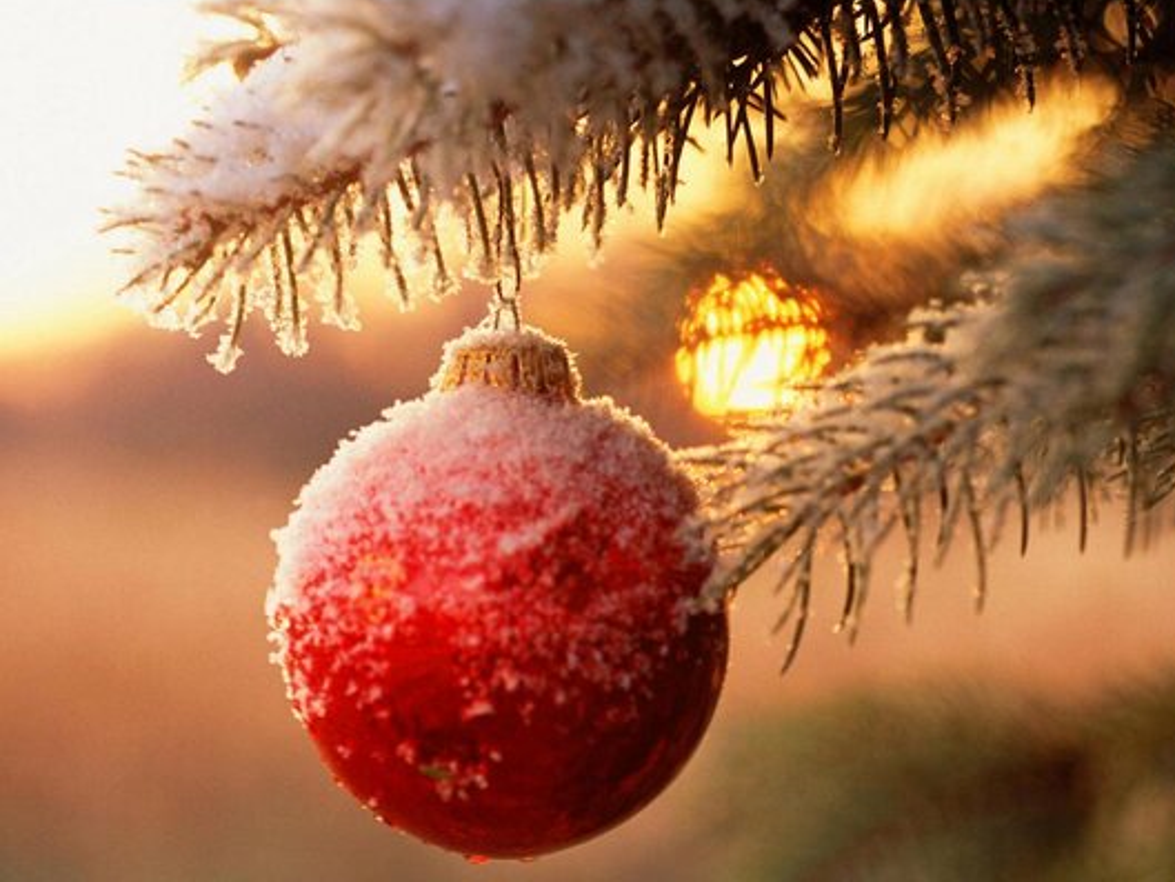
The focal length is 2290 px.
From this photo, how wide is the red christmas ornament located at (500, 609) in centimetres? Round it. Tell me briefly.
Answer:
Maybe 6 centimetres.
How far are the red christmas ornament located at (500, 609) and the gold ornament cap located at (509, 363) from each other in centimetres? Round it. Tell me briefly.
Answer:
Around 4 centimetres, point to point.
Please report the distance between the lens and the red christmas ornament located at (500, 609). (Unit: centimetres) Round it. Tell me briefly.
Answer:
Depth: 29 centimetres.
Determine the length of the gold ornament cap located at (509, 363). (Unit: centimetres) Round it. Tell me briefly.
Answer:
I'd guess 2 centimetres.
